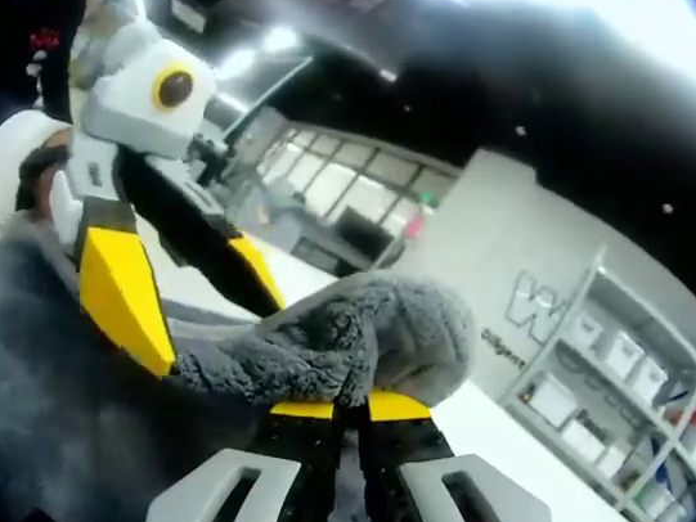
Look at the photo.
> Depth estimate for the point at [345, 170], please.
Roughly 477.7 cm.
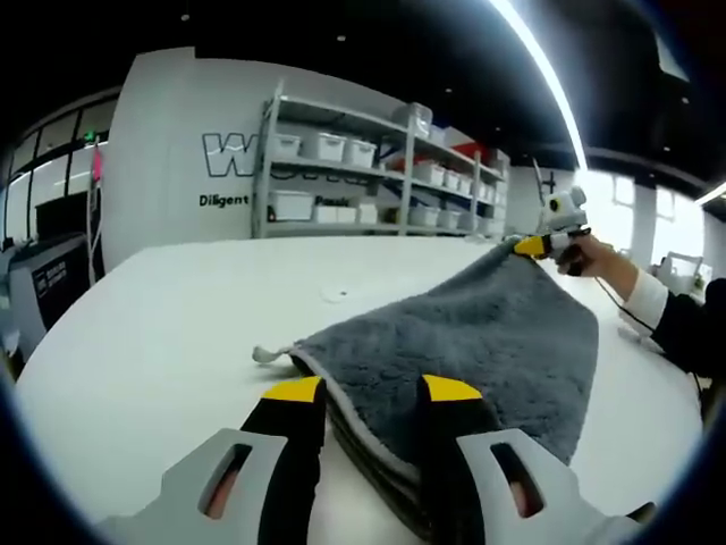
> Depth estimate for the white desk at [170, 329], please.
Roughly 19.7 cm.
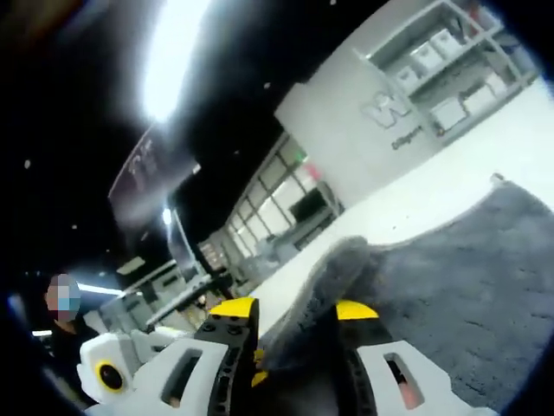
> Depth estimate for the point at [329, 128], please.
Roughly 249.3 cm.
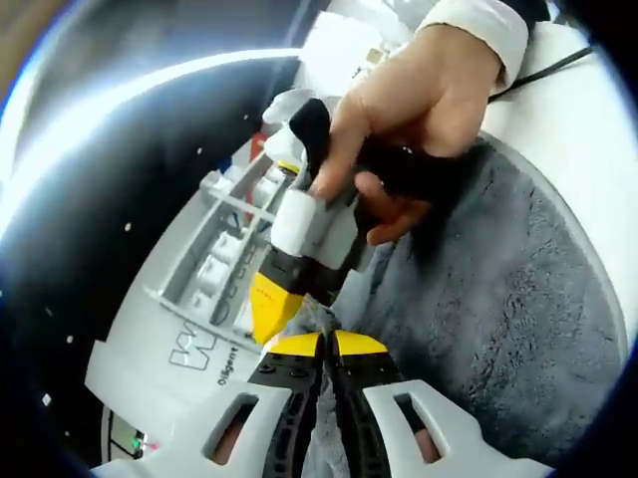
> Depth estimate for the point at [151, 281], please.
Roughly 211.1 cm.
